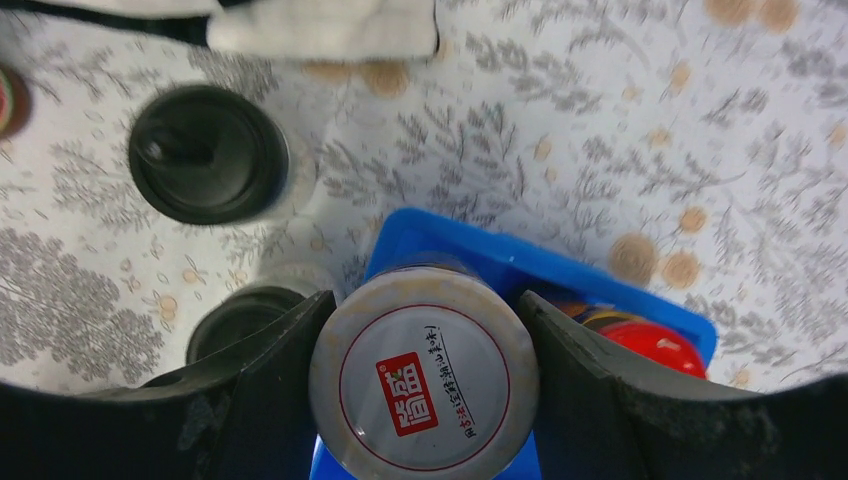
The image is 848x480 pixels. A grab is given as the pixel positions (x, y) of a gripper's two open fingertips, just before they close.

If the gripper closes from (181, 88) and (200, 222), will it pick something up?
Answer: Yes

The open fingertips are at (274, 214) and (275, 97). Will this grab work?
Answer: No

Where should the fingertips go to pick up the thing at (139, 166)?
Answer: [[166, 224], [180, 79]]

